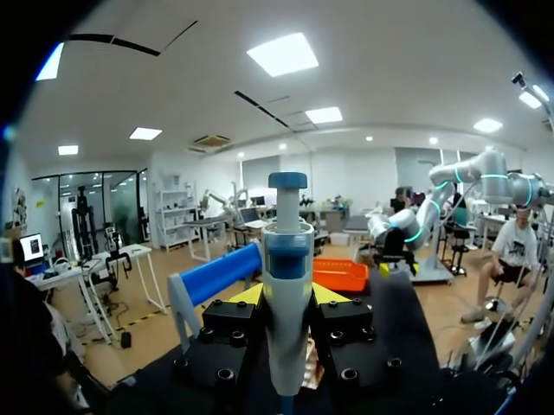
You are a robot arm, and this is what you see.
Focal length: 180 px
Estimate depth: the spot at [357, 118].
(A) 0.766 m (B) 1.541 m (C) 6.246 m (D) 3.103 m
D

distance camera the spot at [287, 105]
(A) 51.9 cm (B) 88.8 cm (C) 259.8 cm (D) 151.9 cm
C

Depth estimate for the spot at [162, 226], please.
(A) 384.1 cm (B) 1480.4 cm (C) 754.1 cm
A

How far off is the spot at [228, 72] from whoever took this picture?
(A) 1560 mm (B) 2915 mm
A

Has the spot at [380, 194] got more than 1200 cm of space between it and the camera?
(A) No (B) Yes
A

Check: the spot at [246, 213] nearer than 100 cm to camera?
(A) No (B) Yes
A

